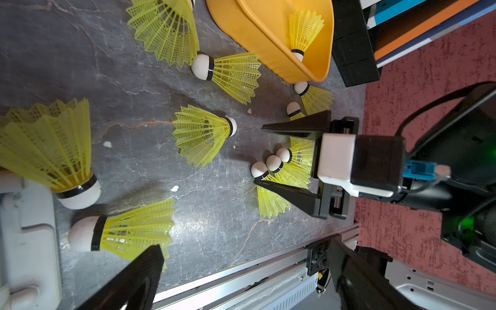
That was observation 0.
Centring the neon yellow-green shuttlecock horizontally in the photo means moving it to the right.
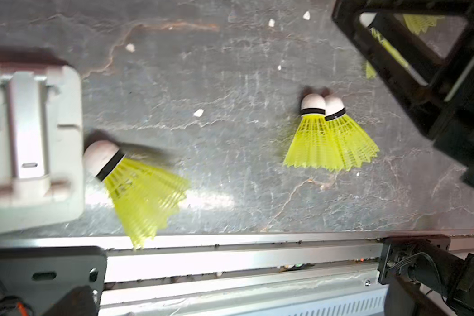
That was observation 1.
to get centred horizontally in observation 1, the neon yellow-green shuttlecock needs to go left.
